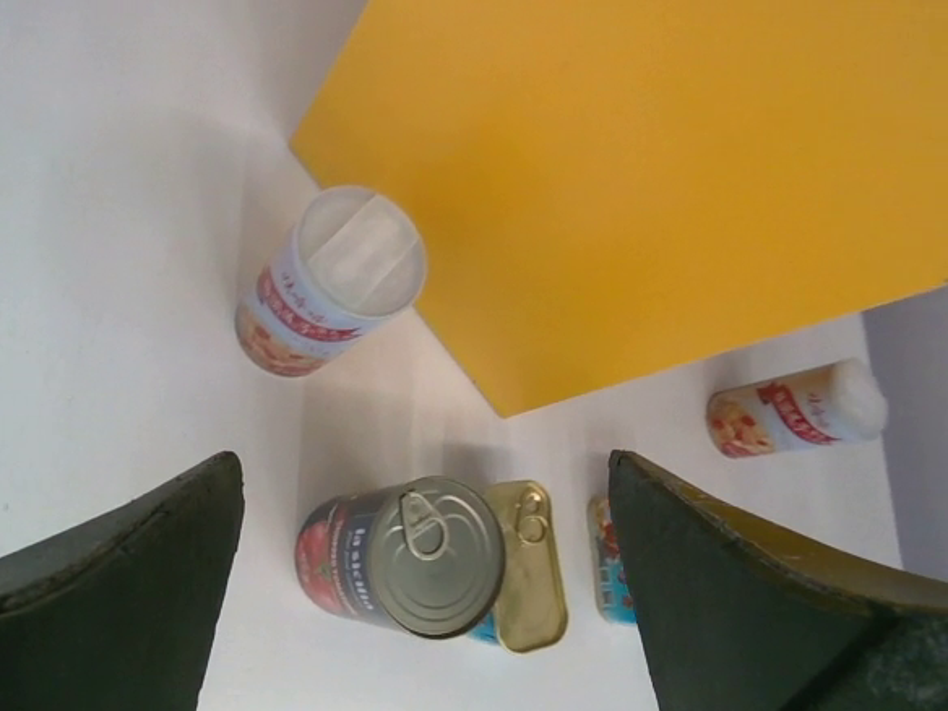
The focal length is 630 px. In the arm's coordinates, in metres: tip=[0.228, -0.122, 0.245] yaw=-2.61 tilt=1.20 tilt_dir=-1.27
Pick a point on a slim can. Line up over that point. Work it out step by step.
Slim can: pixel (348, 271)
Going straight down, the gripper lands at: (216, 522)
Offset right in the image: about 0.026 m
Offset up in the image: about 0.105 m
Image right, in the arm's axes = (cos(yaw), sin(yaw)) = (cos(-2.61), sin(-2.61)) = (-0.862, -0.507)
Image up, in the arm's axes = (-sin(yaw), cos(yaw)) = (0.507, -0.862)
Move = offset right * image right + offset up * image up = 0.026 * (-0.862, -0.507) + 0.105 * (0.507, -0.862) = (0.031, -0.104) m
Target = tip + move = (0.228, -0.122) + (0.031, -0.104) = (0.259, -0.226) m
Length of the move = sqrt(0.031^2 + (-0.104)^2) = 0.109 m
Lined up already (within 0.02 m)? 0.109 >= 0.02, so no
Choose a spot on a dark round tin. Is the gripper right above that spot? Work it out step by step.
Dark round tin: pixel (408, 555)
Going straight down, the gripper lands at: (216, 522)
Offset right in the image: about 0.066 m
Offset up in the image: about -0.019 m
Image right, in the arm's axes = (cos(yaw), sin(yaw)) = (cos(-2.61), sin(-2.61)) = (-0.862, -0.507)
Image up, in the arm's axes = (-sin(yaw), cos(yaw)) = (0.507, -0.862)
Move = offset right * image right + offset up * image up = 0.066 * (-0.862, -0.507) + (-0.019) * (0.507, -0.862) = (-0.067, -0.017) m
Target = tip + move = (0.228, -0.122) + (-0.067, -0.017) = (0.161, -0.139) m
Length of the move = sqrt((-0.067)^2 + (-0.017)^2) = 0.069 m
Lined up (within 0.02 m)? 0.069 >= 0.02, so no
